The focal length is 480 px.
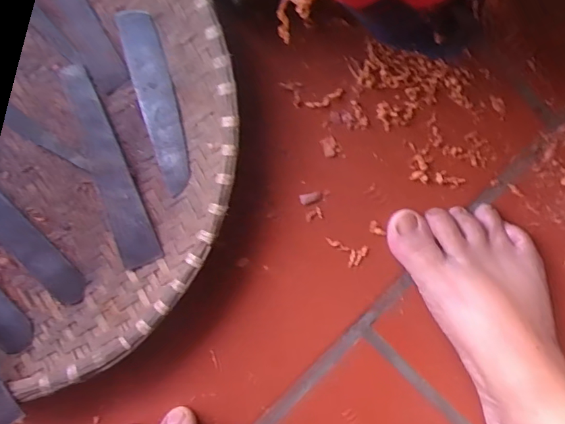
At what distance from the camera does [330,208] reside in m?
0.320

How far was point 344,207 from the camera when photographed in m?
0.320

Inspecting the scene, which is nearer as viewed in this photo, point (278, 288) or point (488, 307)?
point (488, 307)

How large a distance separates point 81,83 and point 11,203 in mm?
83

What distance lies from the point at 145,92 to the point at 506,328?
260 millimetres

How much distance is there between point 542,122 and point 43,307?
0.346 m

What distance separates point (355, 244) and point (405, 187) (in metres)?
0.051

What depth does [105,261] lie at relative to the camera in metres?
0.297

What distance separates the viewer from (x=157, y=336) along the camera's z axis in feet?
0.944

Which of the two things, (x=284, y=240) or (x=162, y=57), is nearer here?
(x=162, y=57)

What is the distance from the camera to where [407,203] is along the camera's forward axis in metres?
0.323

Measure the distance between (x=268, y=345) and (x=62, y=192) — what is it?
0.546 feet

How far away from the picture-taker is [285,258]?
320 mm

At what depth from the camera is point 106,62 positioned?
28.7cm

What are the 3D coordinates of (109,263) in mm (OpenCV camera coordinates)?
(-107, 32, 296)

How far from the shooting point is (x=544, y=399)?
271mm

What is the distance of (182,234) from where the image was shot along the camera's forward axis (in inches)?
11.70

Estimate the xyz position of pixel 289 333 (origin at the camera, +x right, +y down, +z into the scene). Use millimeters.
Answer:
(5, 84, 330)

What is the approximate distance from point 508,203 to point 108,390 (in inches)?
11.40

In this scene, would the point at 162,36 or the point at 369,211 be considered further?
the point at 369,211

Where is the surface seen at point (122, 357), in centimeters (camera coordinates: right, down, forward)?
(-9.4, 8.5, 28.0)
